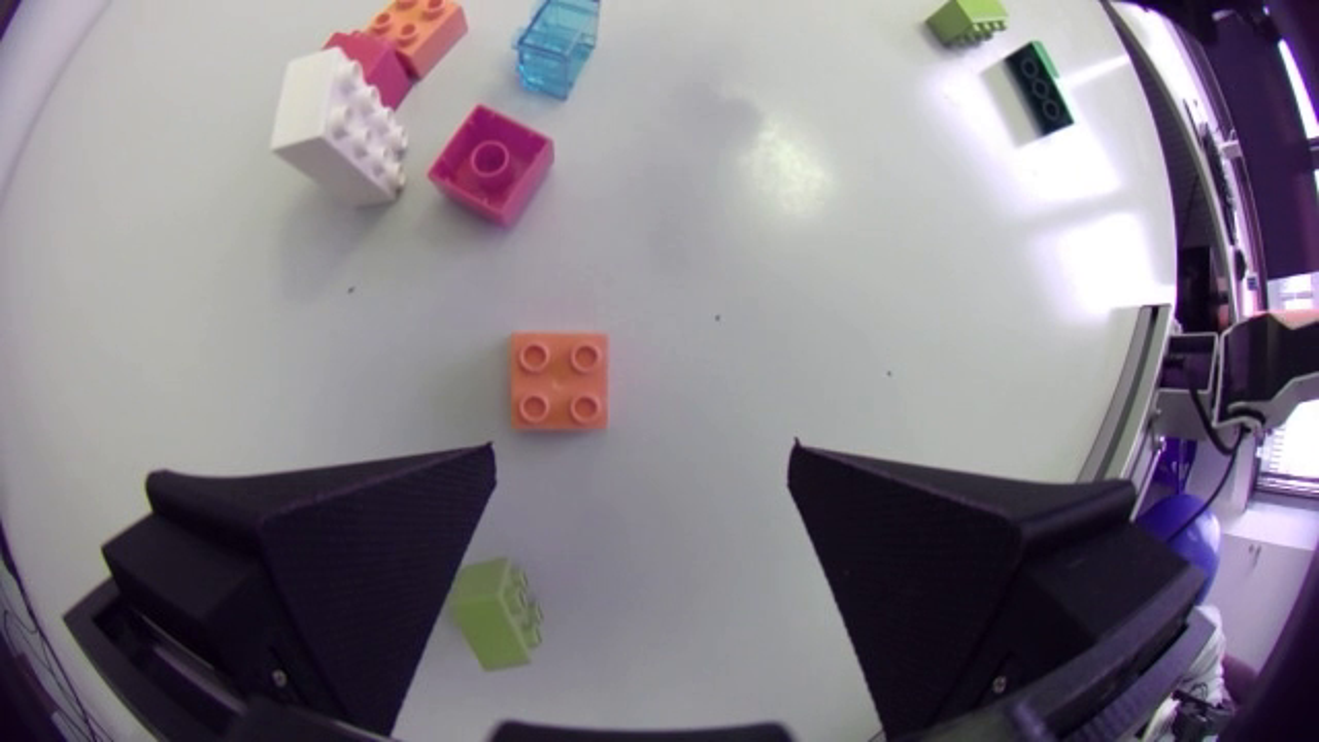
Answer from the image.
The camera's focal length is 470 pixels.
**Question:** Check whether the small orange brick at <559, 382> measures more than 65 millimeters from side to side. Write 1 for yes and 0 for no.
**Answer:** 0

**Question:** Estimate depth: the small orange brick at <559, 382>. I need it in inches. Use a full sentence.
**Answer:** The small orange brick at <559, 382> has a depth from the camera of 5.7 inches.

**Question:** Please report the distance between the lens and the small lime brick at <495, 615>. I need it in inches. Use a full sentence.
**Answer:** The z-distance from the camera to the small lime brick at <495, 615> is 5.0 inches.

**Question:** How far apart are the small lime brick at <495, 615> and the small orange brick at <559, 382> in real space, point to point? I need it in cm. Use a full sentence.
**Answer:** Between the small lime brick at <495, 615> and the small orange brick at <559, 382>, the distance is 8.1 centimeters.

